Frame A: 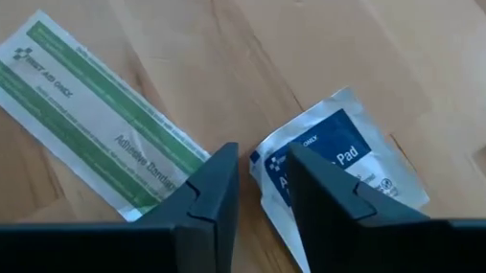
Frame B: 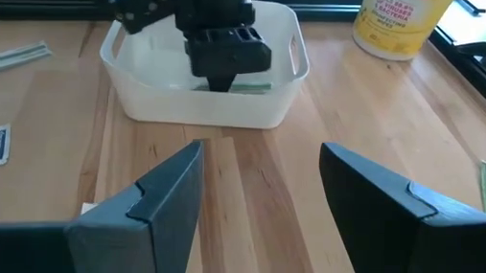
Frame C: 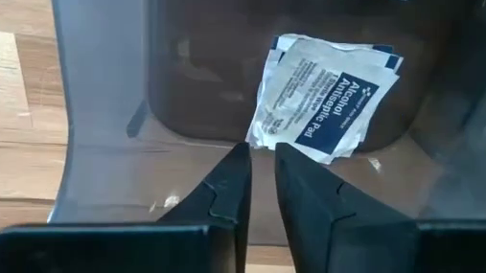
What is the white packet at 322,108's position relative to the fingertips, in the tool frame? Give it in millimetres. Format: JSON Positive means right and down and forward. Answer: {"right_mm": 25, "down_mm": -7, "forward_mm": 26}
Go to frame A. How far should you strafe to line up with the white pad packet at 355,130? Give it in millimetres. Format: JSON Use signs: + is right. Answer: {"right_mm": 34}
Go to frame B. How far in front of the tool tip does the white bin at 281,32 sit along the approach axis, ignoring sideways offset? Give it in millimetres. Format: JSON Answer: {"result_mm": 309}
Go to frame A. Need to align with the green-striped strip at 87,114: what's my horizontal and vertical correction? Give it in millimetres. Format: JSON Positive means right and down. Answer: {"right_mm": -65, "down_mm": -12}
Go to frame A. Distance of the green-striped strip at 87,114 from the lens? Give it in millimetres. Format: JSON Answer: {"result_mm": 112}
